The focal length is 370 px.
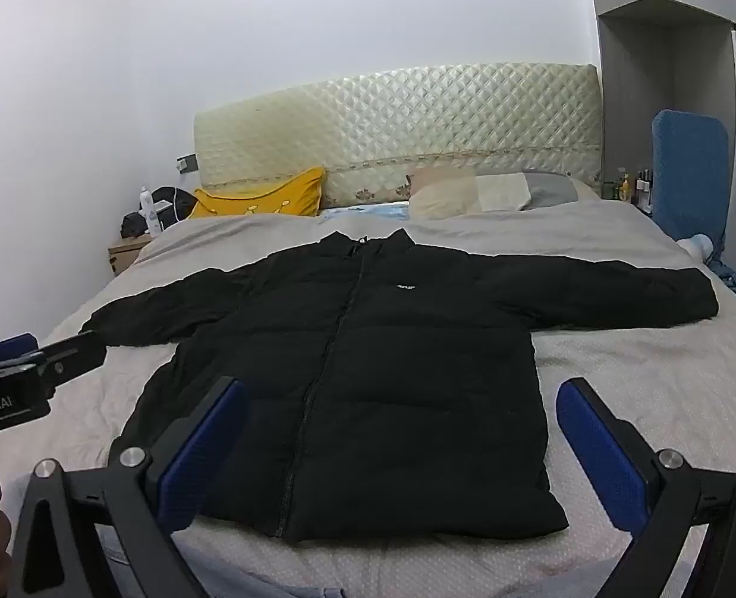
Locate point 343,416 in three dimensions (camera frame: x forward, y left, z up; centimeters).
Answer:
(39.3, 2.8, -13.1)

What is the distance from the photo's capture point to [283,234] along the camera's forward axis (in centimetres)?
110.1

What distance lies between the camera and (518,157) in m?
1.219

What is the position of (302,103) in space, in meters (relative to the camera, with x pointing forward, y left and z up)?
(1.300, 0.278, 0.773)

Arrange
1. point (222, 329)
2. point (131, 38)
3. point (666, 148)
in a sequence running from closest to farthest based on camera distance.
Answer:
point (222, 329) → point (666, 148) → point (131, 38)

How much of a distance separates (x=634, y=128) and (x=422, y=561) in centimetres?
158.6

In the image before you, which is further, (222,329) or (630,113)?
(630,113)

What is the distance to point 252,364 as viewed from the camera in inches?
20.05

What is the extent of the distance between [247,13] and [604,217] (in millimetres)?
1628

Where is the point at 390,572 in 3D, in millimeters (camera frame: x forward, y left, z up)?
(273, -14, -259)

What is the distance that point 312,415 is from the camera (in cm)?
40.0

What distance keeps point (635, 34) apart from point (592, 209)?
0.888m

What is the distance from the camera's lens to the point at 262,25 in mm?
1211

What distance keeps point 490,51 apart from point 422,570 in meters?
1.534

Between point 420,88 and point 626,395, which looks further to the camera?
point 420,88

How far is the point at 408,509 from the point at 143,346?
0.667 m

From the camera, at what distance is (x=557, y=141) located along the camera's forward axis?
1.154 metres

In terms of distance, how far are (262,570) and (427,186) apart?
45.35 inches

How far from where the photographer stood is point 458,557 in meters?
0.272

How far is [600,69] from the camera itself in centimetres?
99.3

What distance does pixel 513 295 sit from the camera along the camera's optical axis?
581mm

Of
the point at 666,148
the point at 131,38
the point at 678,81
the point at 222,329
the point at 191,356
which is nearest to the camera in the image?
the point at 191,356

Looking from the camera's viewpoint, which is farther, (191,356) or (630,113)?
(630,113)
